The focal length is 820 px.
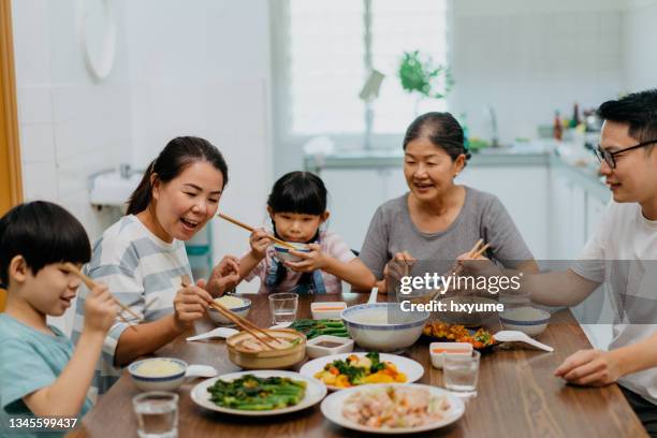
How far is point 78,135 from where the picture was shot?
3.90 m

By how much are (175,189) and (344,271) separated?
677mm

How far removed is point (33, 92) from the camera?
11.3 feet

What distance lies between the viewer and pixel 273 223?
2.77 meters

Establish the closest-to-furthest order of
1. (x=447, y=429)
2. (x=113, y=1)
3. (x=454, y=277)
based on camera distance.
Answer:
1. (x=447, y=429)
2. (x=454, y=277)
3. (x=113, y=1)

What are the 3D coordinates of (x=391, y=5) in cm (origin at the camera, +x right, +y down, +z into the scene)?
(46, -155, 595)

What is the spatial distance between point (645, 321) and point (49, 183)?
2.52 meters

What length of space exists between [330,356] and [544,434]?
547 millimetres

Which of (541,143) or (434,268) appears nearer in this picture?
(434,268)

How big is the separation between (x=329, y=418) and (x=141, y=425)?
0.34m

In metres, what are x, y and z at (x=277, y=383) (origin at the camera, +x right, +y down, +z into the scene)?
(-0.10, 0.33, 1.64)

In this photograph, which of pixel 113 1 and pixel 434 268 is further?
pixel 113 1

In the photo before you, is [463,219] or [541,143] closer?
[463,219]

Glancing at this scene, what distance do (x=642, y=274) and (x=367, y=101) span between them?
386 centimetres

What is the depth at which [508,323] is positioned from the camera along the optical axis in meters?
2.06

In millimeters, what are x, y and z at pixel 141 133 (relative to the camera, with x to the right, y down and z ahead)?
(-1099, -500, 4797)

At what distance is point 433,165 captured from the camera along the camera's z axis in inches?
105

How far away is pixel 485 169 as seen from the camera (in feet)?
18.0

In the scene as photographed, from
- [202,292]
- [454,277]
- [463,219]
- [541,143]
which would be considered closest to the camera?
[202,292]

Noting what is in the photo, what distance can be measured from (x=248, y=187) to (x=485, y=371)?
316cm

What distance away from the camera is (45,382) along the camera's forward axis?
5.05ft

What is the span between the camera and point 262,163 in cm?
481

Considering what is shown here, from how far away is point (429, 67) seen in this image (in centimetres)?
576
